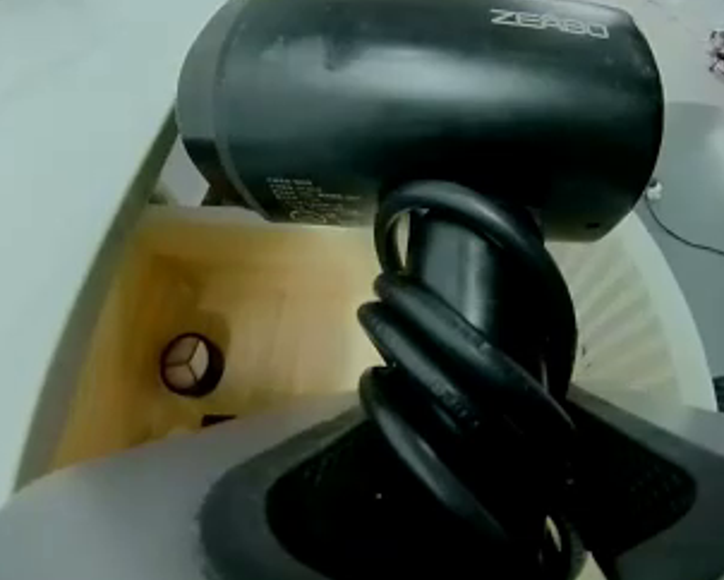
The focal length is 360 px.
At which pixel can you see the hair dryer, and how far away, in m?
[425, 99], 0.083 m

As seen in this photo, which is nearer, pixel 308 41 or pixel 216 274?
pixel 308 41

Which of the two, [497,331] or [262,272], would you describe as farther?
[262,272]

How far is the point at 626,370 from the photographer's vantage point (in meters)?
0.124

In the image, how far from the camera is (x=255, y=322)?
0.314m

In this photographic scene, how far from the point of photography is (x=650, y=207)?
818 millimetres

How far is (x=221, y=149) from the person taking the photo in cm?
10.7

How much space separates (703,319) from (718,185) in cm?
56.0

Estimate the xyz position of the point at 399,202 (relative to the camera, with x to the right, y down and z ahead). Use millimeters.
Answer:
(10, -24, 97)

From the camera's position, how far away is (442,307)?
9.1 centimetres

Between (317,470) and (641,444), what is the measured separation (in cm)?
7.0

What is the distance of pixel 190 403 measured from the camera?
29.0cm

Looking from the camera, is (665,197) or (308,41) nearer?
(308,41)

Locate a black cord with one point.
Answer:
[456,375]

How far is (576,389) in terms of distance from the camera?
0.092 metres

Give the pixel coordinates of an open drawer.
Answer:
(111, 348)

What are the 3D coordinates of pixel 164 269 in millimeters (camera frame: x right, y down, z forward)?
(-158, -12, 293)

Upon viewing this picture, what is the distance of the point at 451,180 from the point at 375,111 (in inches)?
1.10

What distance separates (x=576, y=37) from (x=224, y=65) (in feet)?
0.330

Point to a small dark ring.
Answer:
(195,365)

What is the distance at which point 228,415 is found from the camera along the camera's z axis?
0.280m
